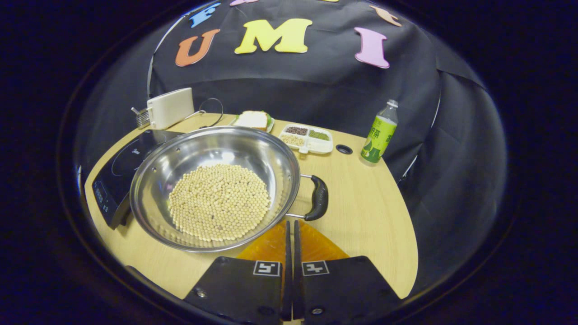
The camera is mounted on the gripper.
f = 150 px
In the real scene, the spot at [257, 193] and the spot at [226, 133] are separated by 6 in, point to point.
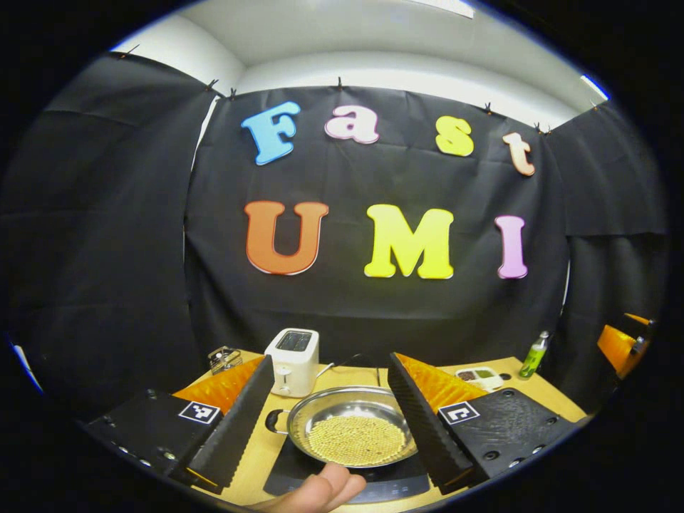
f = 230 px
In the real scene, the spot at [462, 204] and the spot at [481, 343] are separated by 26 in, point to point.
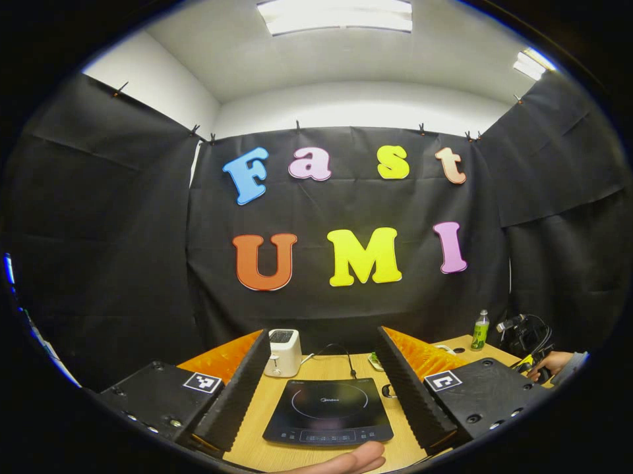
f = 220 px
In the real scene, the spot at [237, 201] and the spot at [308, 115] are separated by 49 in, point to point.
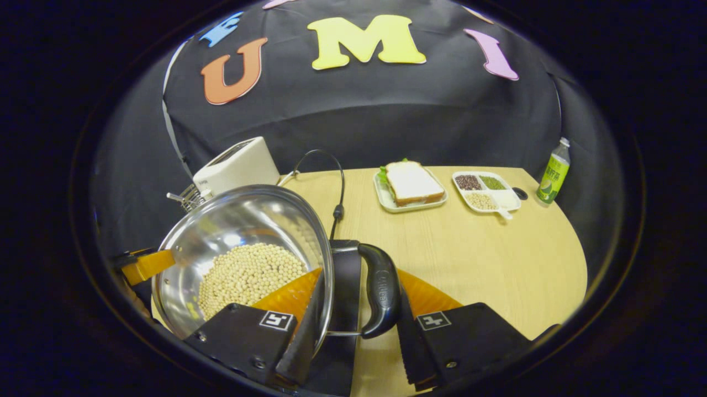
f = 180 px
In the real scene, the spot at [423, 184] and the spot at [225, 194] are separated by 15 in, point to point.
